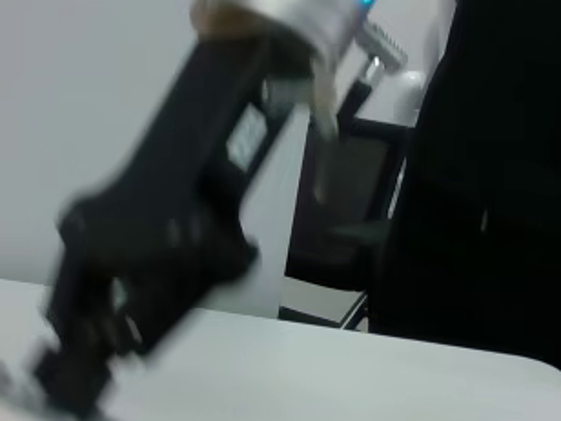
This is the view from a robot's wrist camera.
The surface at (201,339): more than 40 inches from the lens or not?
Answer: no
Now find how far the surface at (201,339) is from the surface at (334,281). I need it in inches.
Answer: 41.8
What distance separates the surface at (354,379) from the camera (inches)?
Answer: 29.1
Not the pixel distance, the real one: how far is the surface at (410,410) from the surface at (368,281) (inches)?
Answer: 42.8
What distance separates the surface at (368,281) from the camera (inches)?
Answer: 70.3
